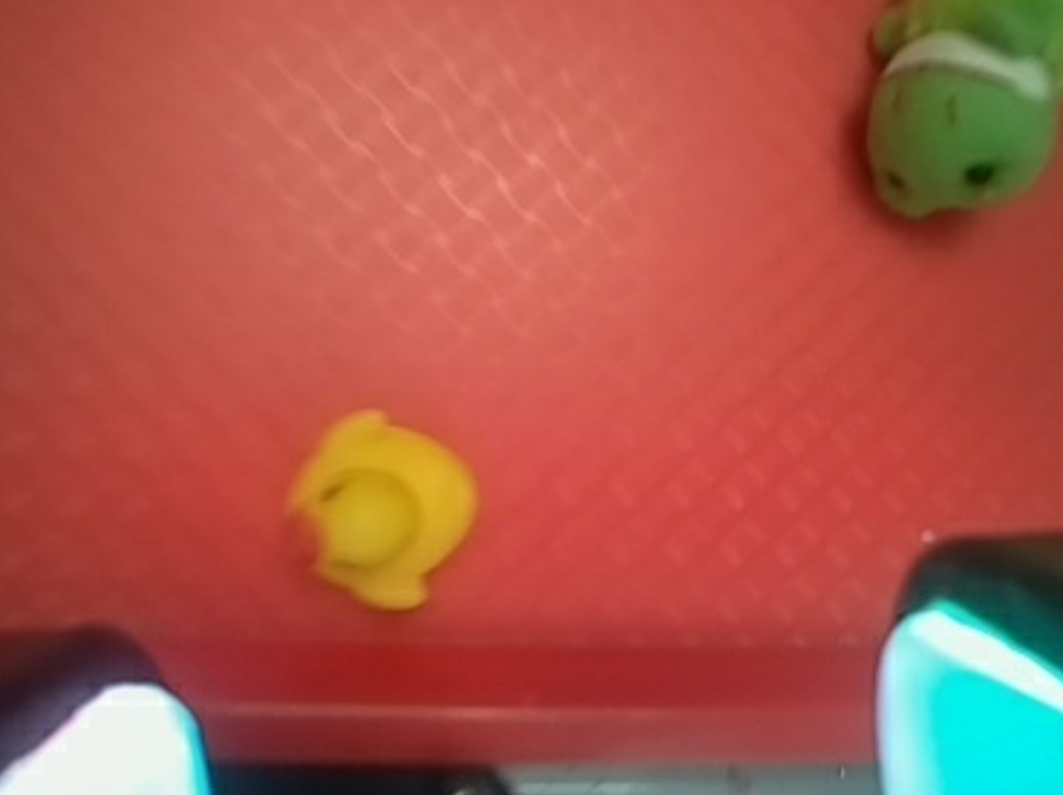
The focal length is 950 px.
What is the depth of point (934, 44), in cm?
18.3
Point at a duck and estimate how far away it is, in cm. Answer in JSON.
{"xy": [387, 502], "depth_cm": 16.2}
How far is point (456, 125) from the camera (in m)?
0.20
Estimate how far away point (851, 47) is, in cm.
21.1
